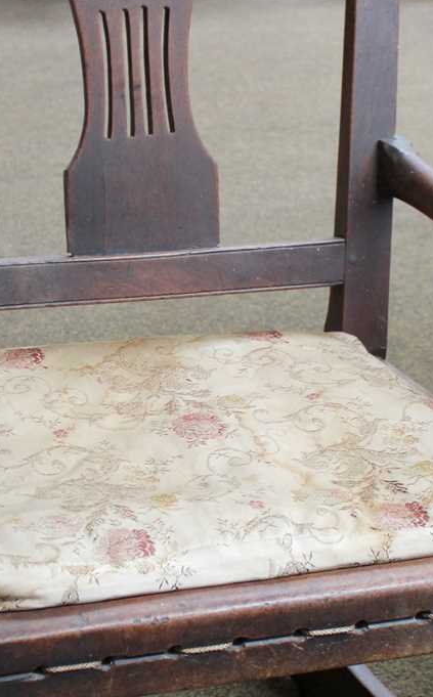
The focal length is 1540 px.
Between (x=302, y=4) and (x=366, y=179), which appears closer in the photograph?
(x=366, y=179)

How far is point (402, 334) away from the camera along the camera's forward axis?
2.31 metres

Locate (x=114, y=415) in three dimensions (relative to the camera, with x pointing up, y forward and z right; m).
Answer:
(-0.05, 1.26, -0.08)

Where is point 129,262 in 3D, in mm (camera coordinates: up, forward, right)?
(77, 1380, -78)

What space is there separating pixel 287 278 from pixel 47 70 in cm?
204

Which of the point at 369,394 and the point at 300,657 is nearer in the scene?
the point at 300,657

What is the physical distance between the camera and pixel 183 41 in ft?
4.51

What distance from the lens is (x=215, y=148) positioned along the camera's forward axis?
117 inches

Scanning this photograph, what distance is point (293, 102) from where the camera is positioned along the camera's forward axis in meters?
3.22

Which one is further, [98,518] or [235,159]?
[235,159]

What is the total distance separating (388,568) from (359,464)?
111 millimetres

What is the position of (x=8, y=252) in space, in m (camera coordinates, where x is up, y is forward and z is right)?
(0.16, 2.49, -0.34)

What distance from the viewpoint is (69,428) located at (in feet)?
4.05

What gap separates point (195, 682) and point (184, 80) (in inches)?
22.6

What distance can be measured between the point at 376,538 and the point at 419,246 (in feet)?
5.15

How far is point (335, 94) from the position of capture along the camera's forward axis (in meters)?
3.28

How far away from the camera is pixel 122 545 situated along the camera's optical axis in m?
1.07

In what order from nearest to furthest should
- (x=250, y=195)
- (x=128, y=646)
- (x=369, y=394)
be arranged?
(x=128, y=646)
(x=369, y=394)
(x=250, y=195)

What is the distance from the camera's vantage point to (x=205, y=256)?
140 centimetres

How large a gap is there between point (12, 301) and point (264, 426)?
265 millimetres

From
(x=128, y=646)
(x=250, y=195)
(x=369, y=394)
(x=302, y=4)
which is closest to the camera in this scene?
(x=128, y=646)

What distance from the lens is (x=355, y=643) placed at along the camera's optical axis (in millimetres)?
1109

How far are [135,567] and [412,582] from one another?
20 centimetres
